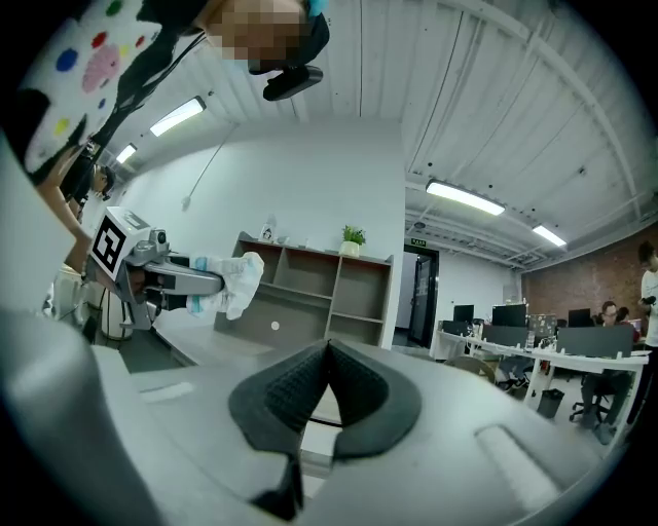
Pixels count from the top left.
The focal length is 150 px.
The wad located at (240, 282) and the spot at (448, 207) are 3030 millimetres apart.
Looking through the camera, the wad located at (240, 282) is about 189 millimetres away.
From the lens, the spot at (443, 211) is about 2269 millimetres away.
A string stretched from the spot at (337, 237) to the spot at (443, 211) would measure 2481 millimetres.
The scene depth at the spot at (209, 167) is 1274 millimetres.
The 3D distance between the spot at (209, 167) and the spot at (223, 276) comes to 1869 millimetres.
The spot at (199, 302) and the spot at (444, 236) are 4082 millimetres apart.
As far as I can tell, the spot at (444, 236) is 3045 millimetres from the camera.
